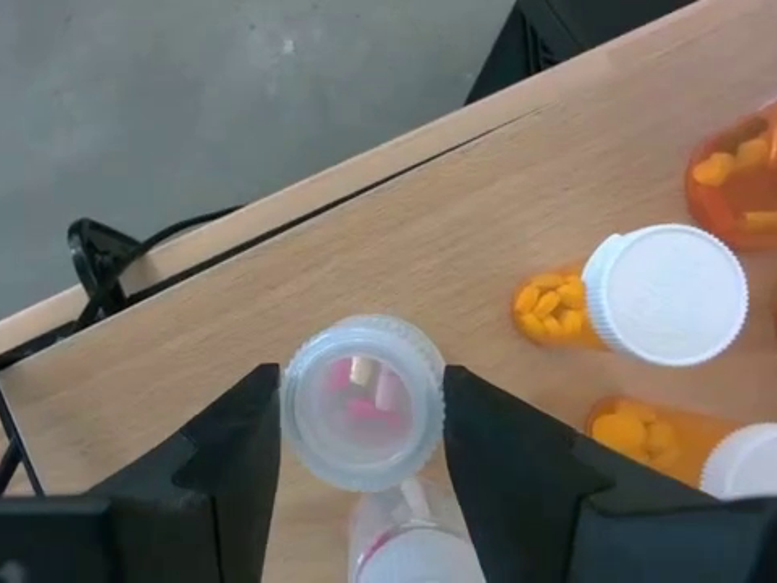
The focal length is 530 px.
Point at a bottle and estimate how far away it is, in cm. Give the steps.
Pixel: (756, 170)
Endpoints: (756, 112), (756, 248)
Size in pixels = 248 - 112 = 136 px
True size ~ 3.9 cm
Depth = focal length * true size / size in pixels = 530 * 3.9 / 136 = 15.2 cm
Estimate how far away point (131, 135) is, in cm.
118.2
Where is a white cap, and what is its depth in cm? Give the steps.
Pixel: (662, 276)
Endpoints: (586, 294), (747, 294)
Size in pixels = 747 - 586 = 161 px
True size ~ 2.8 cm
Depth = focal length * true size / size in pixels = 530 * 2.8 / 161 = 9.2 cm
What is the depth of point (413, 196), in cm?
15.9
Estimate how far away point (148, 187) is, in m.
1.172
